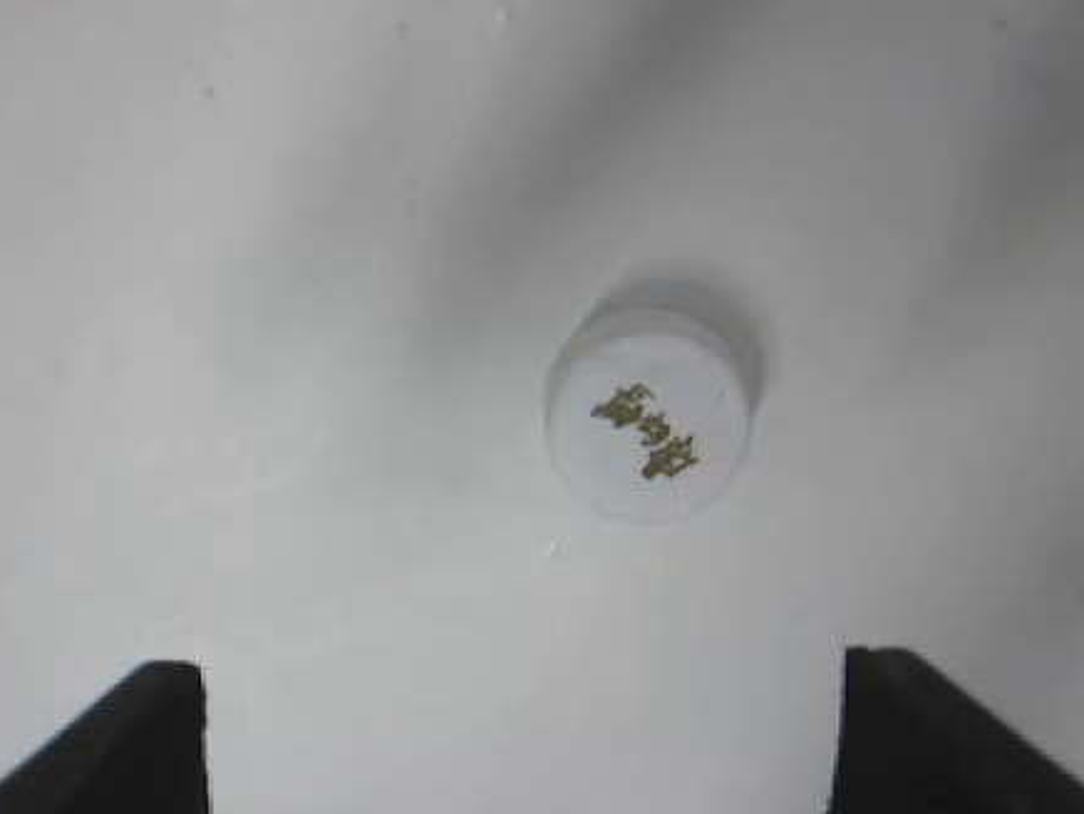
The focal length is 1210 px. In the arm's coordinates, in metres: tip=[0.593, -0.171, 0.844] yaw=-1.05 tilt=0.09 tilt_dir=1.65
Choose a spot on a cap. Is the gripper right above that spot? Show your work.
Cap: pixel (651, 415)
Spot straight below the gripper: (551, 503)
Error right in the picture ≈ 0.014 m
Error up in the picture ≈ 0.018 m
Picture right, in the arm's axes = (cos(yaw), sin(yaw)) = (cos(-1.05), sin(-1.05)) = (0.498, -0.867)
Picture up, in the arm's axes = (-sin(yaw), cos(yaw)) = (0.867, 0.498)
Move = error right * picture right + error up * picture up = 0.014 * (0.498, -0.867) + 0.018 * (0.867, 0.498) = (0.023, -0.003) m
Target = tip + move = (0.593, -0.171) + (0.023, -0.003) = (0.616, -0.174) m
Length of the move = sqrt(0.023^2 + (-0.003)^2) = 0.023 m
Lined up (within 0.02 m)? 0.023 >= 0.02, so no
